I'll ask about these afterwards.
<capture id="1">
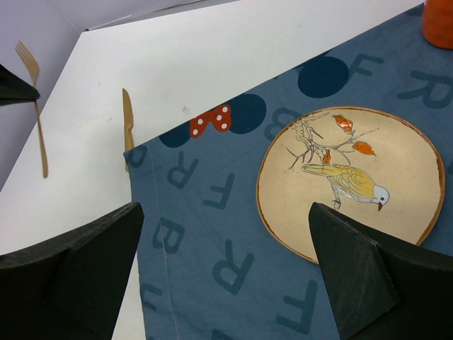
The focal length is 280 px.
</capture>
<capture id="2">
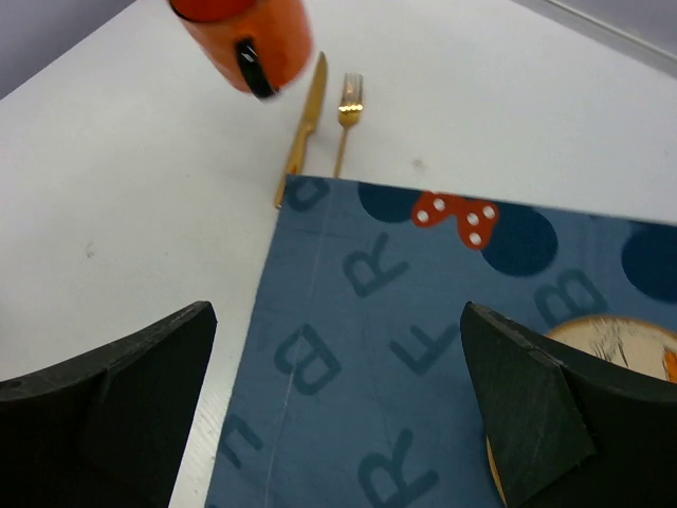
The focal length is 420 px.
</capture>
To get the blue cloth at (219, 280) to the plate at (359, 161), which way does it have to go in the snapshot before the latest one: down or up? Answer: up
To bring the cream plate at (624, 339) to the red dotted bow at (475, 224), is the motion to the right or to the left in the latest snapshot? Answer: left
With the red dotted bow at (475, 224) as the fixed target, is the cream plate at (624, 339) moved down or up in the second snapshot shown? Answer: up
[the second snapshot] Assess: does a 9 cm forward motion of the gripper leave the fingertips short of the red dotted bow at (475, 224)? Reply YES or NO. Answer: YES
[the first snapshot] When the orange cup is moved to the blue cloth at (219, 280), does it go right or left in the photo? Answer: left
